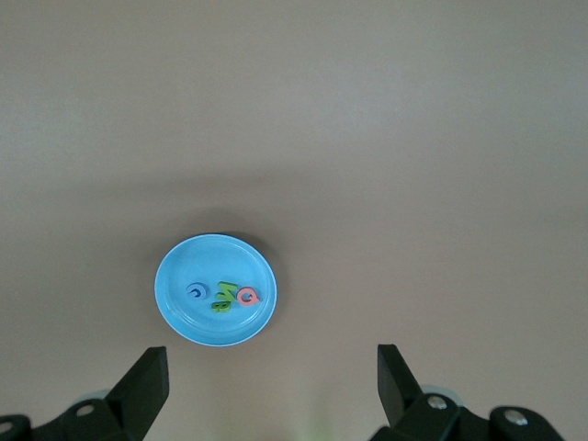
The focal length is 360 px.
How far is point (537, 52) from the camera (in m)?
0.522
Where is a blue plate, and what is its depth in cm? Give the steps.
Location: (215, 282)
Edge pixels: (155, 290), (277, 290)
Apparent size = 277 - 155 = 122 px
Real size ≈ 19.8 cm
Distance = focal length * real size / apparent size = 360 * 19.8 / 122 = 58.4 cm
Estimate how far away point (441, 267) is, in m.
0.598
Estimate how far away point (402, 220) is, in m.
0.579
